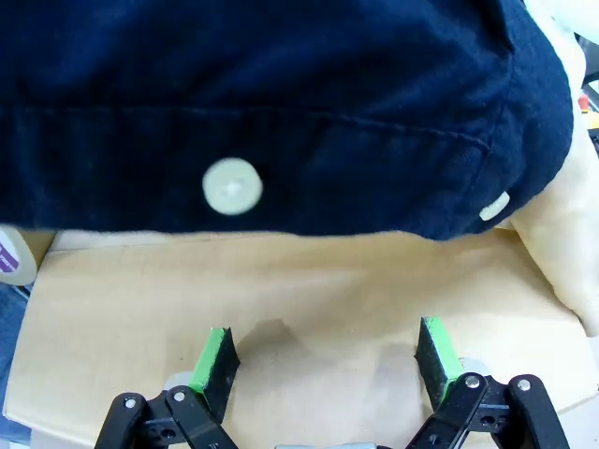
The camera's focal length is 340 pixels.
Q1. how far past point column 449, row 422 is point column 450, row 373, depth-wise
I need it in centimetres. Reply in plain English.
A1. The extra depth of point column 450, row 373 over point column 449, row 422 is 2.7 centimeters.

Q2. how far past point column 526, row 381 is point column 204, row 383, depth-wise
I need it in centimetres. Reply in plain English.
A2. The extra depth of point column 204, row 383 over point column 526, row 381 is 2.9 centimeters.

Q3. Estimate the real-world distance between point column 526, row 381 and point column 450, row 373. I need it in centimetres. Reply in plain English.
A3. In the real scene, point column 526, row 381 and point column 450, row 373 are separated by 2.9 centimeters, point to point.

